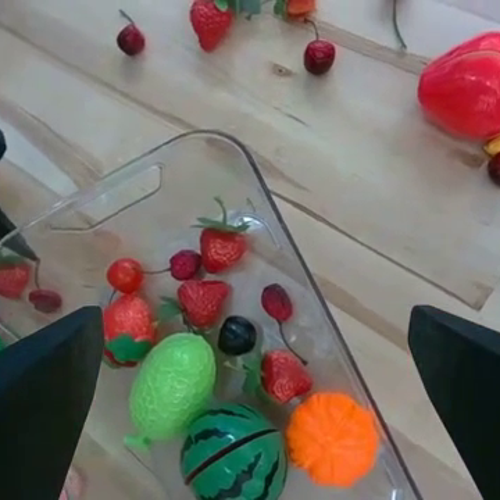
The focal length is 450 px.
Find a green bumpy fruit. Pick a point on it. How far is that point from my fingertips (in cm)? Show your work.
Where the fingertips would meet: pixel (271, 323), depth ≈ 10.9 cm
Green bumpy fruit: pixel (171, 389), depth ≈ 27.1 cm
Ahead = object depth − fingertip depth = 27.1 − 10.9 = 16.2 cm
Right of the fingertips ≈ -4.4 cm
Down from the fingertips ≈ 6.7 cm
Distance = √(ahead² + right² + down²) = √(16.2² + (-4.4)² + 6.7²) = 18.1 cm
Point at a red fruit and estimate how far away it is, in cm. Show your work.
Pixel: (211, 21)
Edge pixels: (192, 25), (231, 25)
Span in pixels = 231 − 192 = 39 px
Physical span ≈ 3.0 cm
Distance from the camera = focal length × physical span ÷ span in pixels = 450 × 3.0 ÷ 39 = 34.6 cm
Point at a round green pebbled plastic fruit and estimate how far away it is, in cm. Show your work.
Pixel: (234, 459)
Edge pixels: (182, 452), (285, 452)
Span in pixels = 285 − 182 = 103 px
Physical span ≈ 5.7 cm
Distance from the camera = focal length × physical span ÷ span in pixels = 450 × 5.7 ÷ 103 = 24.9 cm
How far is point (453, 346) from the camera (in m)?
0.091
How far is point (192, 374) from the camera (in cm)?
27.3
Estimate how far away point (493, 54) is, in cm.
25.1
